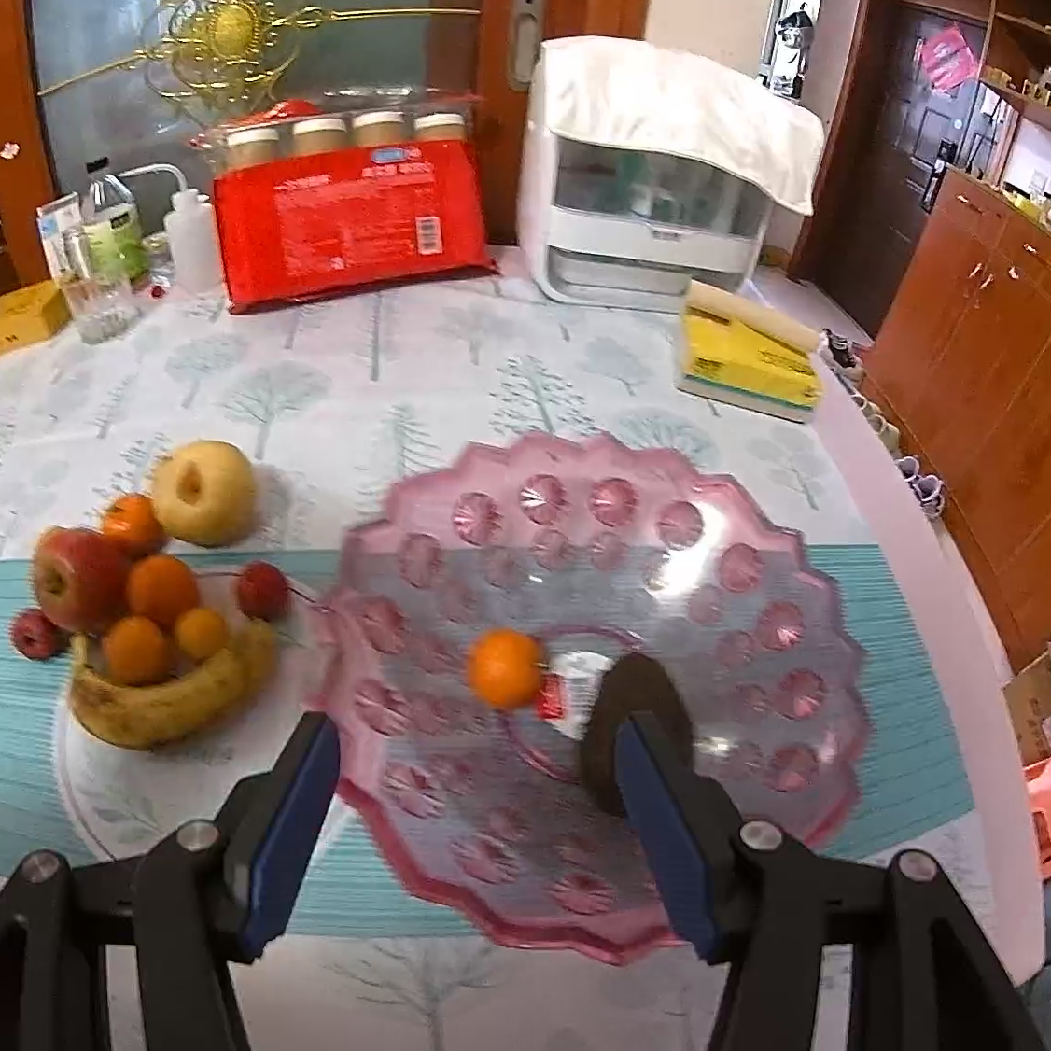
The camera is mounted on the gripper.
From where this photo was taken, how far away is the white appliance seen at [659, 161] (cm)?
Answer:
43.0 centimetres
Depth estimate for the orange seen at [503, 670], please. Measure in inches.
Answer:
10.8 inches
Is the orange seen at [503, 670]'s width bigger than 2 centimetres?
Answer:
Yes
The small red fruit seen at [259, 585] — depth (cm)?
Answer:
30.8 centimetres
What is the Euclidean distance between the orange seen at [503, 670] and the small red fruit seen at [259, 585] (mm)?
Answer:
145 millimetres
